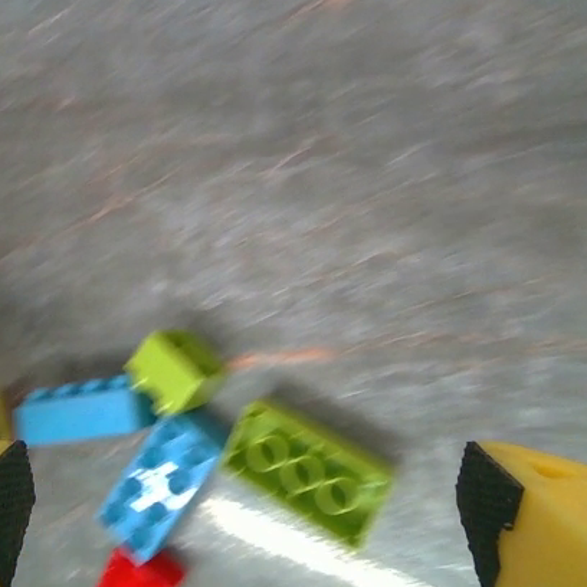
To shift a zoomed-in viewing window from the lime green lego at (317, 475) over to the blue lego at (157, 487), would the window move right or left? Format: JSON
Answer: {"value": "left"}
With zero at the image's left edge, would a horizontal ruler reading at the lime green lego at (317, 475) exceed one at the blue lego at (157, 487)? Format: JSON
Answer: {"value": "yes"}
